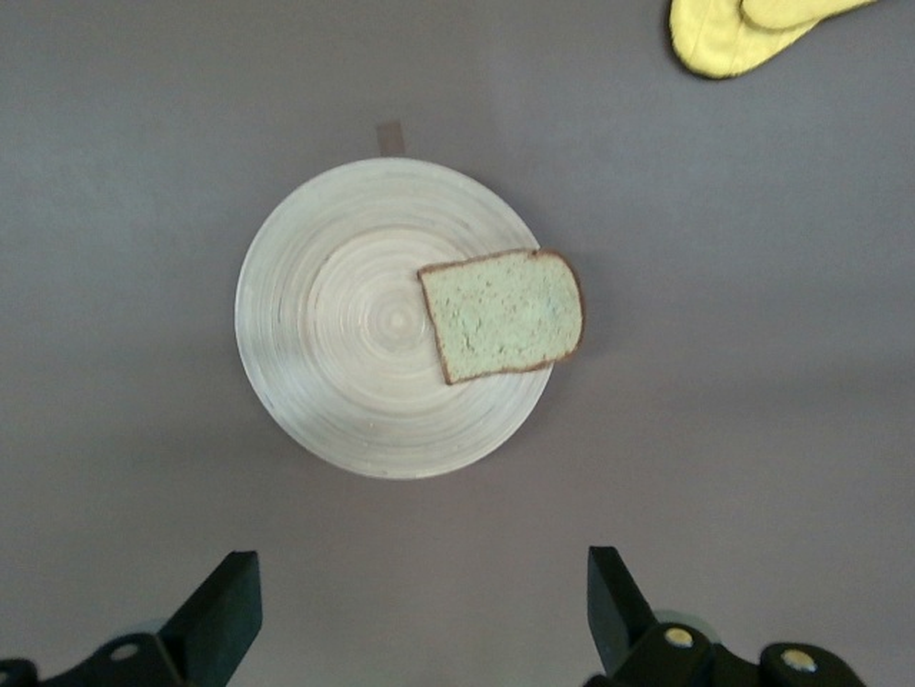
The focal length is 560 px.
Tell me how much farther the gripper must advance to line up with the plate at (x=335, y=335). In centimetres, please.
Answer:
I'd say 38.6 centimetres.
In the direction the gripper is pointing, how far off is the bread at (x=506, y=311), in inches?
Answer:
That'd be 13.6 inches.
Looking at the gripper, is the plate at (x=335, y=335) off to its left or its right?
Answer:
My answer: left.
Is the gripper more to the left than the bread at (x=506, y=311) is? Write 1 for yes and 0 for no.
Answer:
1
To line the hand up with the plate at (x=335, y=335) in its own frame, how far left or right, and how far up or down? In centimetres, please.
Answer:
It's 11.5 centimetres to the left and 4.2 centimetres up in the gripper's frame.
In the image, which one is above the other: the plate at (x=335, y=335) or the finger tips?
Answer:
In the image, the plate at (x=335, y=335) is above the finger tips.
